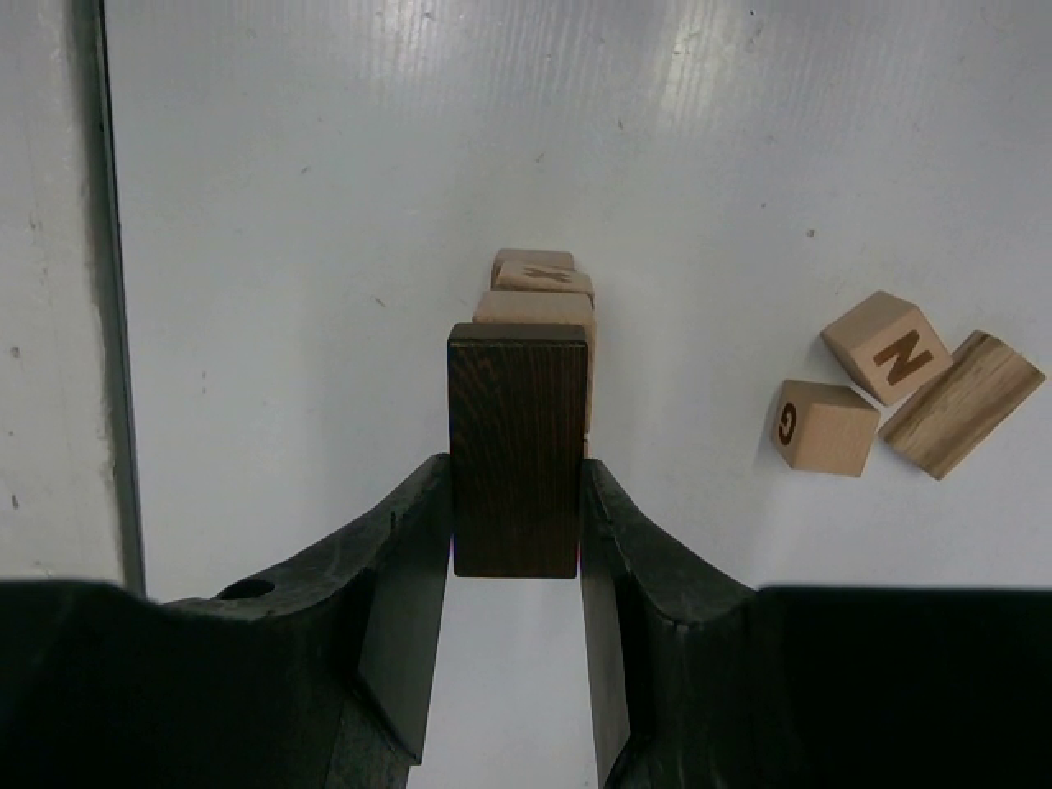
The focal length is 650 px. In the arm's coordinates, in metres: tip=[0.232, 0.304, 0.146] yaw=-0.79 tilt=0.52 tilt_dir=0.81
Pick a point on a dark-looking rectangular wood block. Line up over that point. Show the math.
Dark-looking rectangular wood block: at (516, 377)
Going straight down, the gripper lands at: (516, 471)
Error right in the picture ≈ 0.001 m
Error up in the picture ≈ 0.023 m
Picture right, in the arm's axes = (cos(yaw), sin(yaw)) = (cos(-0.79), sin(-0.79)) = (0.704, -0.710)
Picture up, in the arm's axes = (-sin(yaw), cos(yaw)) = (0.710, 0.704)
Move = error right × picture right + error up × picture up = 0.001 × (0.704, -0.710) + 0.023 × (0.710, 0.704) = (0.017, 0.015) m
New position = tip + move = (0.232, 0.304) + (0.017, 0.015) = (0.249, 0.319) m
Length of the move = √(0.017² + 0.015²) = 0.023 m
Lined up to begin with (within 0.02 m)? 0.023 ≥ 0.02, so no
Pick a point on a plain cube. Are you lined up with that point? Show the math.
Plain cube: at (824, 431)
Going straight down, the gripper lands at: (516, 471)
Error right in the picture ≈ 0.116 m
Error up in the picture ≈ -0.035 m (measured parallel to the ground, though from here the point appears above the landing spot)
Picture right, in the arm's axes = (cos(yaw), sin(yaw)) = (cos(-0.79), sin(-0.79)) = (0.704, -0.710)
Picture up, in the arm's axes = (-sin(yaw), cos(yaw)) = (0.710, 0.704)
Move = error right × picture right + error up × picture up = 0.116 × (0.704, -0.710) + (-0.035) × (0.710, 0.704) = (0.057, -0.107) m
New position = tip + move = (0.232, 0.304) + (0.057, -0.107) = (0.289, 0.197) m
Length of the move = √(0.057² + (-0.107)²) = 0.121 m
Lined up (within 0.02 m)? 0.121 ≥ 0.02, so no
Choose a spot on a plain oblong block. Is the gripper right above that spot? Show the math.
Plain oblong block: at (959, 410)
Going straight down, the gripper lands at: (516, 471)
Error right in the picture ≈ 0.178 m
Error up in the picture ≈ -0.031 m (measured parallel to the ground, though from here the point appears above the landing spot)
Picture right, in the arm's axes = (cos(yaw), sin(yaw)) = (cos(-0.79), sin(-0.79)) = (0.704, -0.710)
Picture up, in the arm's axes = (-sin(yaw), cos(yaw)) = (0.710, 0.704)
Move = error right × picture right + error up × picture up = 0.178 × (0.704, -0.710) + (-0.031) × (0.710, 0.704) = (0.103, -0.148) m
New position = tip + move = (0.232, 0.304) + (0.103, -0.148) = (0.335, 0.156) m
Length of the move = √(0.103² + (-0.148)²) = 0.180 m
Lined up (within 0.02 m)? 0.180 ≥ 0.02, so no
